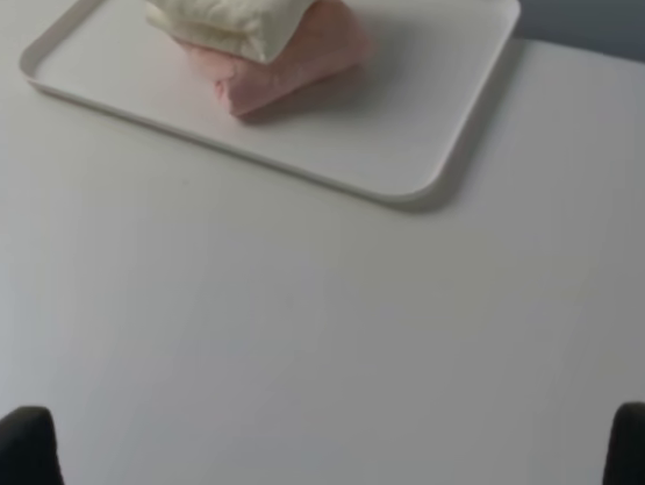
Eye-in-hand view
Input: Can you tell me whether pixel (233, 459) or the cream towel at (237, 0) is closer to the camera? Tell me briefly.
Output: Of pixel (233, 459) and the cream towel at (237, 0), the camera is closer to pixel (233, 459).
Input: How far from the camera would you say the tray at (422, 118) is? Tell me briefly.
Output: Along the camera's viewing axis, the tray at (422, 118) is 524 millimeters out.
Input: From the camera's point of view, is pixel (559, 458) or pixel (307, 150) farther away? Tell me briefly.
Output: Seen from the camera, of pixel (307, 150) and pixel (559, 458) the further one is pixel (307, 150).
Input: From the camera's point of view, which is nearer: pixel (265, 156) or pixel (172, 351)? Tell me briefly.
Output: In the depth comparison of pixel (265, 156) and pixel (172, 351), the closer one is pixel (172, 351).
Input: The cream towel at (237, 0) and the tray at (422, 118): distance? Tell me briefly.
Output: distance from the cream towel at (237, 0) to the tray at (422, 118) is roughly 156 millimeters
Input: So how far away from us is pixel (454, 263) in this picture? Tell me briefly.
Output: The camera is separated from pixel (454, 263) by 453 millimeters.
Input: What's the distance to pixel (199, 205) from the camera position? Tell me briefly.
Output: Seen from the camera, pixel (199, 205) lies at a depth of 485 millimeters.
